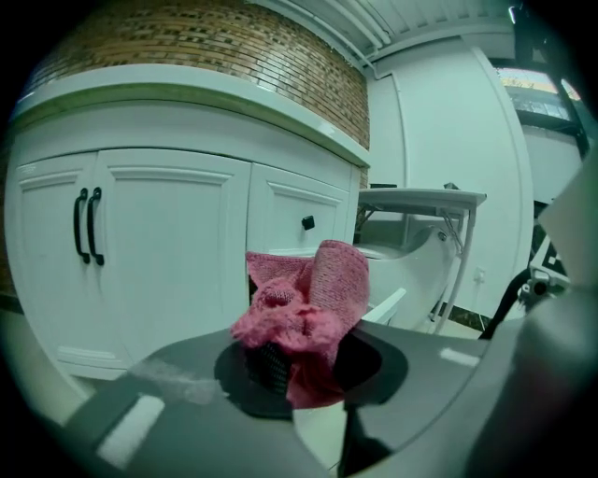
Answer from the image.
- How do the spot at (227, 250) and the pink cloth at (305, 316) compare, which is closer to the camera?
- Should be the pink cloth at (305, 316).
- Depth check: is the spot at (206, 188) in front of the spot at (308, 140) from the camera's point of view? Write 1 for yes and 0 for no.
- 1
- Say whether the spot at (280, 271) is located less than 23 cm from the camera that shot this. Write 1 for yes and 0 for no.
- 1
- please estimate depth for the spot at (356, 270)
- 8.2 cm.
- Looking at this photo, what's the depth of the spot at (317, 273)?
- The depth is 8.3 cm.
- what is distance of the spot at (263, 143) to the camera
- Close to 24.4 cm.
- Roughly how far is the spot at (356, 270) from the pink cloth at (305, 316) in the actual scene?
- I'd say 4.1 cm.
